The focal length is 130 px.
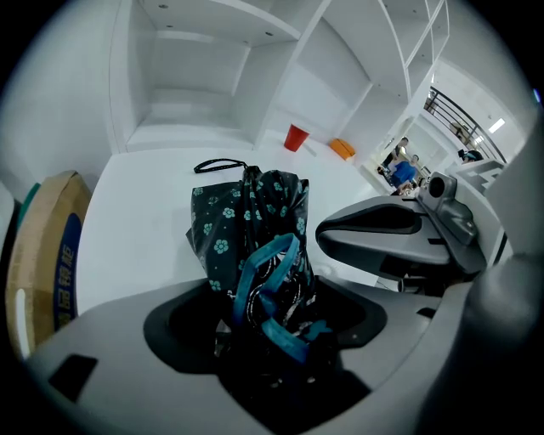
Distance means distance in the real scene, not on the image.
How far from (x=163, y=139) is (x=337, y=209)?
0.409 meters

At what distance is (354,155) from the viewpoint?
63.0cm

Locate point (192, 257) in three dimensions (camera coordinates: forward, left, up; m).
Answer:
(0.117, 0.081, -0.042)

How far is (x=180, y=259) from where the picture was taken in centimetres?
11.2

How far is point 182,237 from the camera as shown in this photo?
0.410 feet

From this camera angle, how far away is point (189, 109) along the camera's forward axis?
284 millimetres

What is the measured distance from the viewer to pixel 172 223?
12.9cm

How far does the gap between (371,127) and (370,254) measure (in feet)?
2.962

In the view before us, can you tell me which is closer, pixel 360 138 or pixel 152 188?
pixel 152 188

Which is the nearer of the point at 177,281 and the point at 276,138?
the point at 177,281

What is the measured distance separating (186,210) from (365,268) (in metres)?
0.195

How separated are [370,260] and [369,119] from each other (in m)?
0.926

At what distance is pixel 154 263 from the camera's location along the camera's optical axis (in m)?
0.097

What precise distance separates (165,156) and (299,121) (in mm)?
582

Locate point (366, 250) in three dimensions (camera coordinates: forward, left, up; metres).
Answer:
(0.073, -0.064, -0.022)

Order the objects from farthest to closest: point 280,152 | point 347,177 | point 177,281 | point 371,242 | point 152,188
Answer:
point 347,177, point 280,152, point 152,188, point 177,281, point 371,242

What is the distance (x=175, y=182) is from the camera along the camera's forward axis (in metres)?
0.158

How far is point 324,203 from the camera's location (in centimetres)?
28.2

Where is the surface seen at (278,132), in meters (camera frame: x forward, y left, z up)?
(0.476, -0.030, 0.355)

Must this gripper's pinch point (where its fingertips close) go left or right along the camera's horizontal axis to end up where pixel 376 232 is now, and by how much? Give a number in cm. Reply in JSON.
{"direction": "right", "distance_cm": 6.7}

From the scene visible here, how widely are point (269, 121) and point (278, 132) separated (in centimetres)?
26.6

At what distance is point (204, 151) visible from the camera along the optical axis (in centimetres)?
22.1

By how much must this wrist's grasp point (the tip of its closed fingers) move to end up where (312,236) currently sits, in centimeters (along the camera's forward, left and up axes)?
(9.6, -6.0, 2.1)

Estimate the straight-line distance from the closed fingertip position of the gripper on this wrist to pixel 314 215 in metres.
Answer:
0.161

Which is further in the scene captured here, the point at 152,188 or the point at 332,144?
the point at 332,144

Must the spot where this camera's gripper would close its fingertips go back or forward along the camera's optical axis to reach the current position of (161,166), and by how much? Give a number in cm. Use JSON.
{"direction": "forward", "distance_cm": 5.2}

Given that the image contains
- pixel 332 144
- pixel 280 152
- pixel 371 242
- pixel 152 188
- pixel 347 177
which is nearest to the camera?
pixel 371 242
